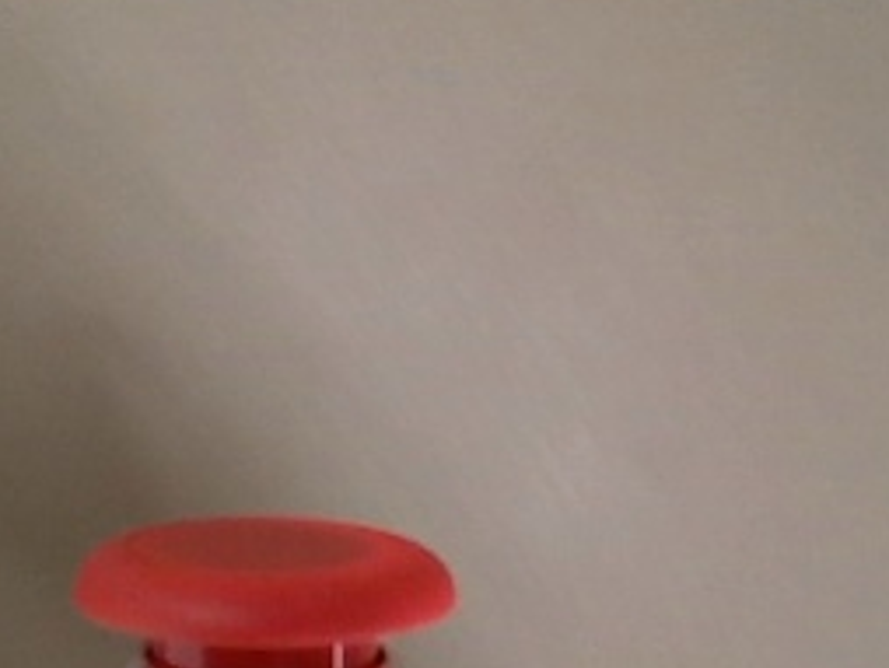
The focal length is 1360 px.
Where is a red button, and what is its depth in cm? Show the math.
Location: (236, 599)
Opposite edges: (82, 605), (449, 605)
Size in pixels = 449 - 82 = 367 px
True size ~ 3.7 cm
Depth = focal length * true size / size in pixels = 1360 * 3.7 / 367 = 13.7 cm
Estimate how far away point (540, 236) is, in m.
0.28
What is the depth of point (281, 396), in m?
0.28
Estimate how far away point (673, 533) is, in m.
0.29
